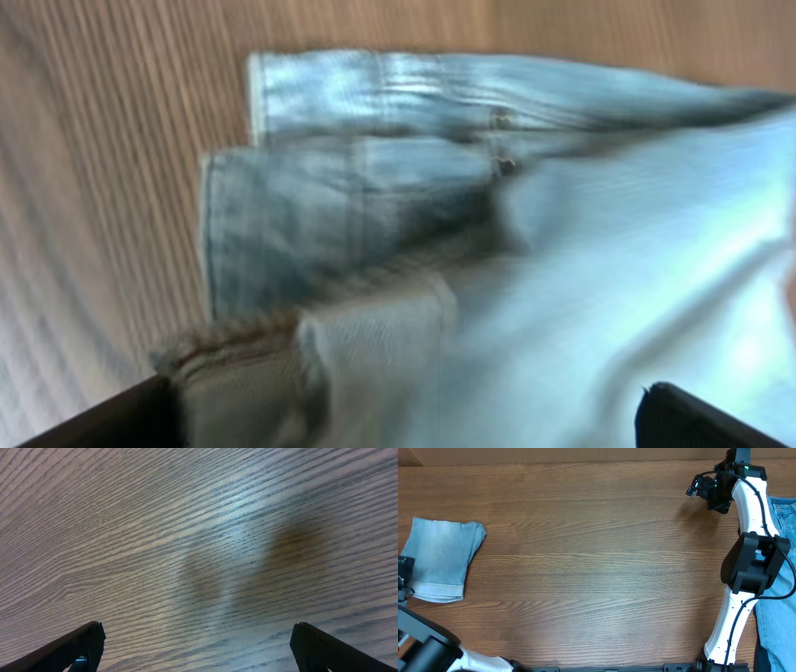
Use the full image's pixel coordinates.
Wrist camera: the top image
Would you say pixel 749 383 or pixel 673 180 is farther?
pixel 749 383

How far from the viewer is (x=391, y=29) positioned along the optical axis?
184 millimetres

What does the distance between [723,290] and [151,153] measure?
0.877 feet

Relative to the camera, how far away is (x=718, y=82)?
243 mm

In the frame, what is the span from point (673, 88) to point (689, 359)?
0.445 ft

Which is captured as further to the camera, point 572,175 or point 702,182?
point 702,182

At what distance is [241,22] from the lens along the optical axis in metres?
0.17

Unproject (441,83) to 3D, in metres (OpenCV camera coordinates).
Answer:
(0.017, -0.056, 0.191)

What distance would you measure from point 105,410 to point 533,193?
16.0cm

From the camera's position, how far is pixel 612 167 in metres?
0.20

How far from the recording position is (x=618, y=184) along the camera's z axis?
0.20 meters

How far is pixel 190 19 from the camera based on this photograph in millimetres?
161

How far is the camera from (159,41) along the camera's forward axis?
0.520ft

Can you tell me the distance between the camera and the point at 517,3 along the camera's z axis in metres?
0.20

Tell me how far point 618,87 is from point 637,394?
0.475ft

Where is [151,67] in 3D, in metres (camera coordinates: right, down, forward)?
(-0.080, -0.051, 0.158)

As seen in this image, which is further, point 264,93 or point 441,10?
point 441,10
